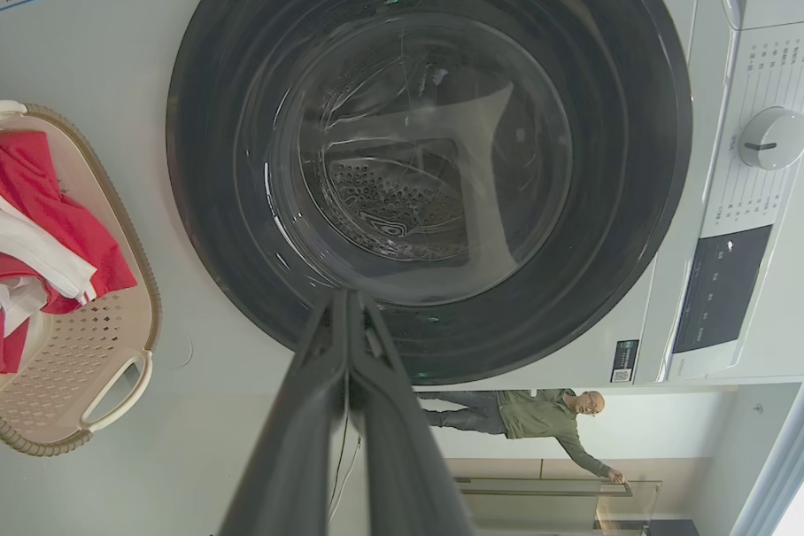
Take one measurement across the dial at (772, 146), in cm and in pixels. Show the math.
Physical span ≈ 4.4 cm
Edge pixels: (765, 169), (784, 108)
Span in the image = √((784 − 765)² + (169 − 108)²) = 64 px
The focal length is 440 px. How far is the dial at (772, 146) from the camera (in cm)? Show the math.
Depth = focal length × physical span ÷ span in the image = 440 × 4.4 ÷ 64 = 30.3 cm
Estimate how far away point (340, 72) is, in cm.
34.3
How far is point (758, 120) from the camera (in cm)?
29.7
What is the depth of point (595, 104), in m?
0.31
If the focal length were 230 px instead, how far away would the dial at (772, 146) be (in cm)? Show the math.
Depth = focal length × physical span ÷ span in the image = 230 × 4.4 ÷ 64 = 15.8 cm
